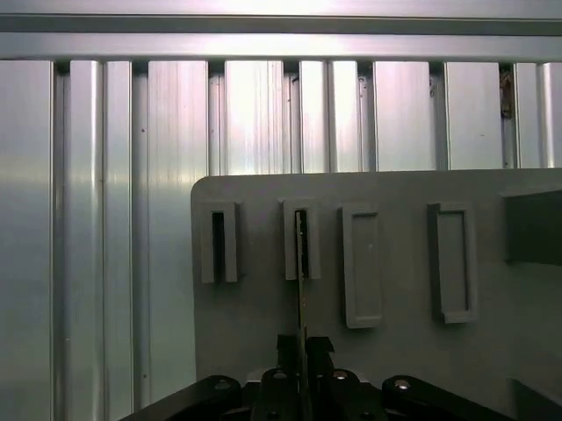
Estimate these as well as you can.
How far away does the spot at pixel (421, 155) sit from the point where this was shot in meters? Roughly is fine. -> 0.19 m
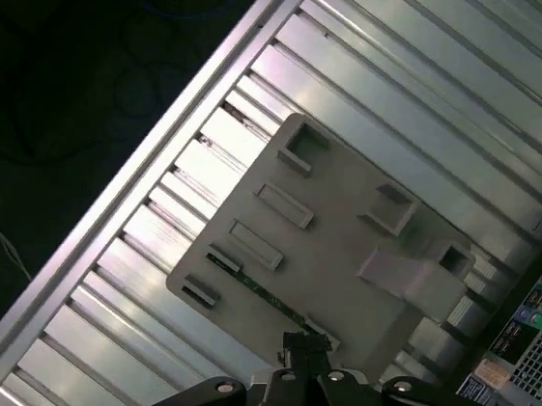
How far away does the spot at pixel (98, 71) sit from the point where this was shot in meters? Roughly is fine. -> 1.19 m
